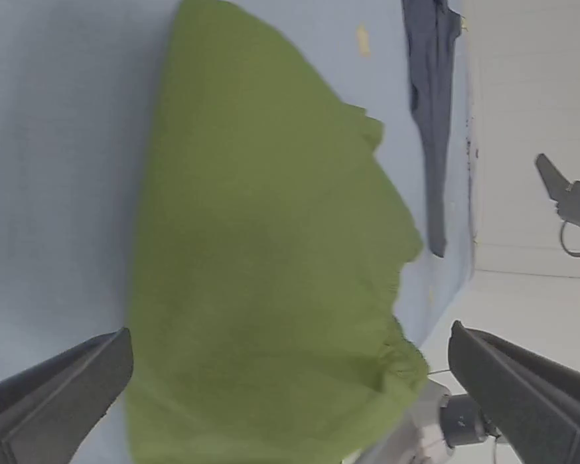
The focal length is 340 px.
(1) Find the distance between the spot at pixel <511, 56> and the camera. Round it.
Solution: 0.78 m
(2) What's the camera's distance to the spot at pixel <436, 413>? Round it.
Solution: 0.50 m
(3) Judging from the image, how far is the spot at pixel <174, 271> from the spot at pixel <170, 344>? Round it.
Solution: 0.03 m
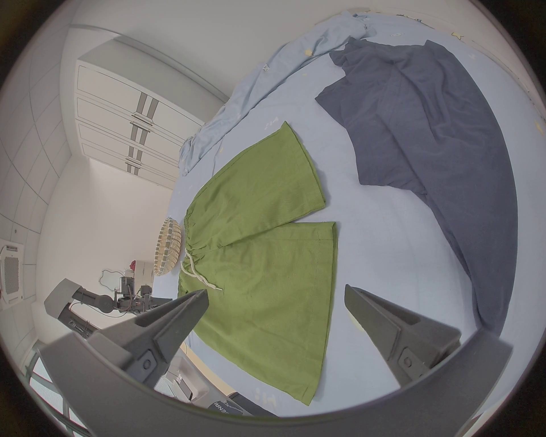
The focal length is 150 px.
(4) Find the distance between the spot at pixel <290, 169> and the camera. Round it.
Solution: 0.27 m
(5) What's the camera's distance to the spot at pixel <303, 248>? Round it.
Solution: 0.21 m
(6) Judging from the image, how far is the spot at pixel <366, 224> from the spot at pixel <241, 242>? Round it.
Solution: 0.23 m
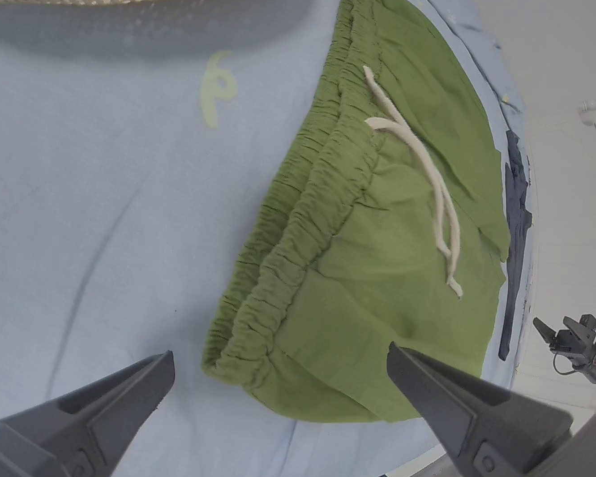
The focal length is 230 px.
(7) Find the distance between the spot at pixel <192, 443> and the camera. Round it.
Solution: 0.10 m
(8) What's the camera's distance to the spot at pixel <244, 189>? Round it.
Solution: 0.12 m
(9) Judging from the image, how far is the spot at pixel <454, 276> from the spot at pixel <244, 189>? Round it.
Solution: 0.24 m
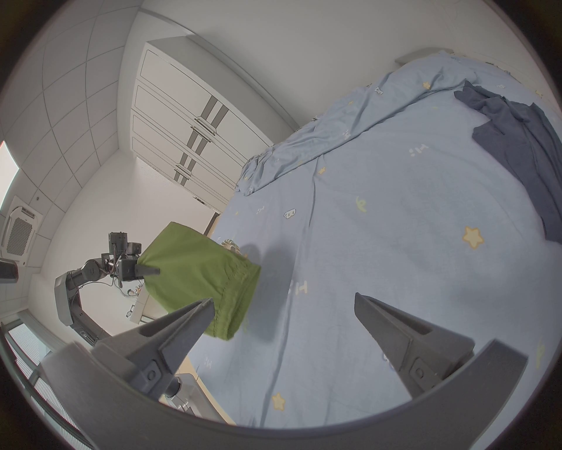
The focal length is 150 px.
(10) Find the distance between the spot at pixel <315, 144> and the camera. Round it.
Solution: 0.60 m
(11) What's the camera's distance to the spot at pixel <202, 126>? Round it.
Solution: 1.14 m
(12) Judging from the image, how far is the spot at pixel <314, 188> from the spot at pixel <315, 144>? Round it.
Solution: 0.27 m
